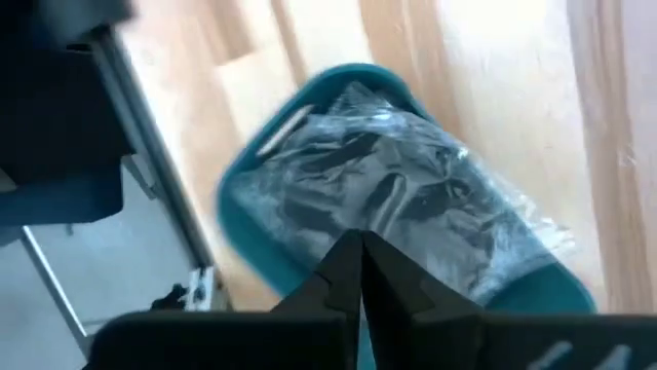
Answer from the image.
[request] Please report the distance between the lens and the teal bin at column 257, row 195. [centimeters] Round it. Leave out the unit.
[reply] 15
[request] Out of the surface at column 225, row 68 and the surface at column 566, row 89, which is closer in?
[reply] surface at column 566, row 89
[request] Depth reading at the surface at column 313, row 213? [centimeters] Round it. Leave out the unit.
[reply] 15
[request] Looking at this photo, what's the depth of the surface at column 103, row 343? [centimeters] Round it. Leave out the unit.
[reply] 4
